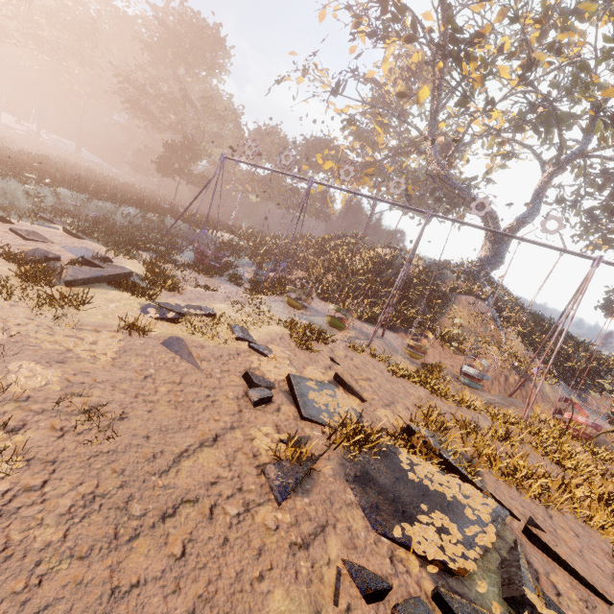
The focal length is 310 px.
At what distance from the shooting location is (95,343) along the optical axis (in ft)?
20.8

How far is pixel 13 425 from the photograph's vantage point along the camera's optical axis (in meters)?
3.59

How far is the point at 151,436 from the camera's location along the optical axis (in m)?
4.30

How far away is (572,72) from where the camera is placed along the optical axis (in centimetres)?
1620

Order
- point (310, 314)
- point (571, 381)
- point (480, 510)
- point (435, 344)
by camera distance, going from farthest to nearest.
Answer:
point (571, 381) → point (435, 344) → point (310, 314) → point (480, 510)

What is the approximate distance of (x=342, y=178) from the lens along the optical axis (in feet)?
48.1

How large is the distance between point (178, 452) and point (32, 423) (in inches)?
69.1

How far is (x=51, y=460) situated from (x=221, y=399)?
2.88m

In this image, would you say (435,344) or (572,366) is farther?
(572,366)

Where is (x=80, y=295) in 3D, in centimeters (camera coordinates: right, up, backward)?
(-616, 33, -834)

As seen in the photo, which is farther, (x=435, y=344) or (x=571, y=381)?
(x=571, y=381)

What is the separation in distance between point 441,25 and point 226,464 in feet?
92.4

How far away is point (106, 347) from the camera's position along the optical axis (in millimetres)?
6223

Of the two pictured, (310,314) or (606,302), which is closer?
(310,314)

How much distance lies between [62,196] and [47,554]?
75.0 ft

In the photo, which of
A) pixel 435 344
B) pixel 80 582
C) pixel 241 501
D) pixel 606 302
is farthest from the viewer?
pixel 606 302

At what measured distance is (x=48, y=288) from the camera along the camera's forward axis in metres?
8.00

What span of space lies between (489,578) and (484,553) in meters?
0.42

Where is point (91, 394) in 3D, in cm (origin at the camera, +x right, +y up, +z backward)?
(-320, -131, -457)

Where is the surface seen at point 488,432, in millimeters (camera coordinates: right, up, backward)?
(4932, -3396, -8328)

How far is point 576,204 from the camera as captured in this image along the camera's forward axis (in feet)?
100

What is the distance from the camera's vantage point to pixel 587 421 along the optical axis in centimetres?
1030

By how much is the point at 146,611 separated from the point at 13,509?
151cm
